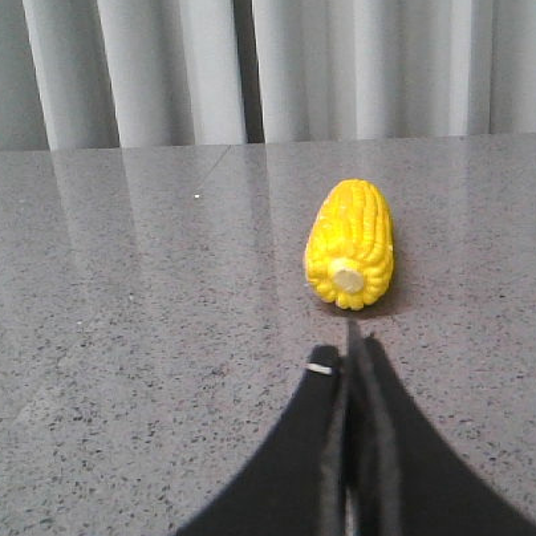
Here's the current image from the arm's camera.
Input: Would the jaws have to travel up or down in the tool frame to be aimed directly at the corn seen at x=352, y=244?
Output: down
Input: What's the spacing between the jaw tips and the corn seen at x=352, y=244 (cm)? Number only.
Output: 23.8
